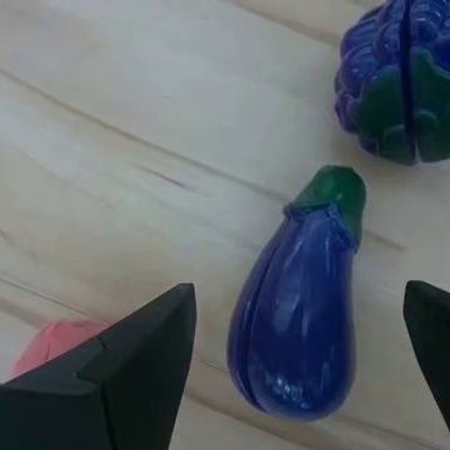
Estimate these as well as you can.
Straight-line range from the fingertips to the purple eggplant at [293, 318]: 0.8 centimeters.
